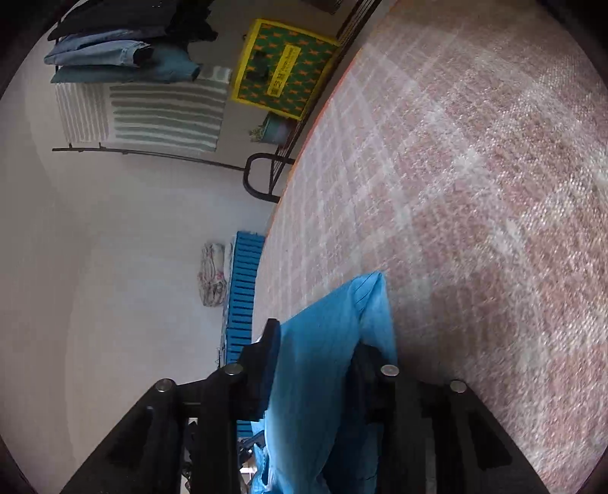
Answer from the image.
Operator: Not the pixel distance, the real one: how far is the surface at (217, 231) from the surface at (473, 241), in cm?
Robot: 227.2 centimetres
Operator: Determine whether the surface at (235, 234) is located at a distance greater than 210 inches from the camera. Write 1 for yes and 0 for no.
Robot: 0
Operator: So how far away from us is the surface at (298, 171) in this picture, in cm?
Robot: 33.0 centimetres
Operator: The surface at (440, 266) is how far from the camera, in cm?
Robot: 8.3 centimetres
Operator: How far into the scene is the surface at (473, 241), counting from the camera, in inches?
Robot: 2.7 inches
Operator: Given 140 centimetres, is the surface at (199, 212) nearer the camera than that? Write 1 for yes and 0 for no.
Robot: 0
